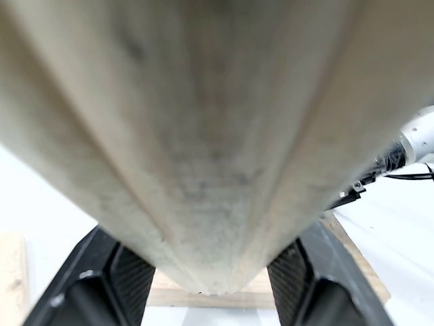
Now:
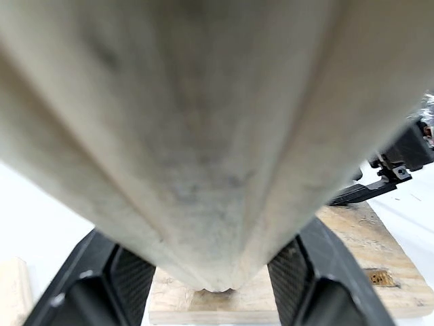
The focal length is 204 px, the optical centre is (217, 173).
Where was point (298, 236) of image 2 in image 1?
on the gripper
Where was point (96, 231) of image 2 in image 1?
on the gripper
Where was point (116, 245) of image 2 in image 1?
on the gripper
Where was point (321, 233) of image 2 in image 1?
on the gripper
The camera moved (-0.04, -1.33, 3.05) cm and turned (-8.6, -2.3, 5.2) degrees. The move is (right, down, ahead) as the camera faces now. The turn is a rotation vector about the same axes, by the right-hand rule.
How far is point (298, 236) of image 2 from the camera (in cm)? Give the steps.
Same point in image 1: it moves with the camera, so can't triangulate
Depth ≈ 6.1 cm
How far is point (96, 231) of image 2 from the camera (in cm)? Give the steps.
Same point in image 1: it moves with the camera, so can't triangulate
Depth ≈ 6.3 cm
